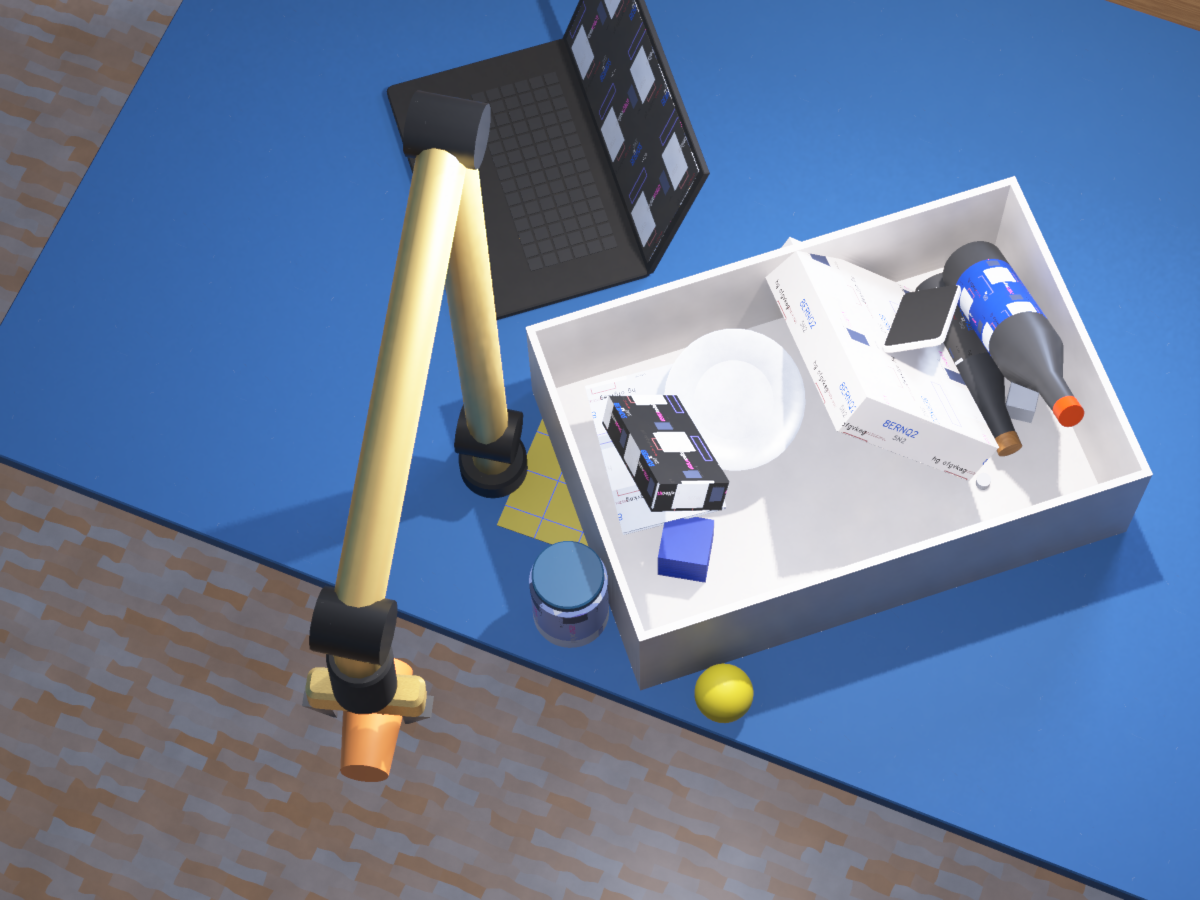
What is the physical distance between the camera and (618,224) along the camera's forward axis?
3.132 meters

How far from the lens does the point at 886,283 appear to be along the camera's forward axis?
9.905 ft

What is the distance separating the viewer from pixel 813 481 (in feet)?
9.840

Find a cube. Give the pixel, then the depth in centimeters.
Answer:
(1021, 403), 299.7 centimeters

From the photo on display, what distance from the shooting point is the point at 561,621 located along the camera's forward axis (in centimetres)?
283.9

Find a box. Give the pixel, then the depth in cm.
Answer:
(872, 379), 278.6 cm

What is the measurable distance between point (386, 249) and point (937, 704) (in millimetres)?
876

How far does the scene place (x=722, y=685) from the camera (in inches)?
111.55

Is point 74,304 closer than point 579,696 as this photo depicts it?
Yes

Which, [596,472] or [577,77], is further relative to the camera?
[577,77]

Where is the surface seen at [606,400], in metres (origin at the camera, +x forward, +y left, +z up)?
(2.941, -0.008, 0.057)

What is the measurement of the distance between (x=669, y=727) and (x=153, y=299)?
3.182 feet

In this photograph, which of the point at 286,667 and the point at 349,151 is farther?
the point at 286,667

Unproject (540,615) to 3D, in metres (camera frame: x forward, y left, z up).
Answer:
(2.861, 0.067, -0.186)

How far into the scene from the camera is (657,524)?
2922 millimetres

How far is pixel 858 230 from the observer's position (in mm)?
2943

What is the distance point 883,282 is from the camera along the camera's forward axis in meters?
3.016

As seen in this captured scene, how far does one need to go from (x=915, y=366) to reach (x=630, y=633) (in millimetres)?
445

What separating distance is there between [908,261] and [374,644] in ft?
3.401
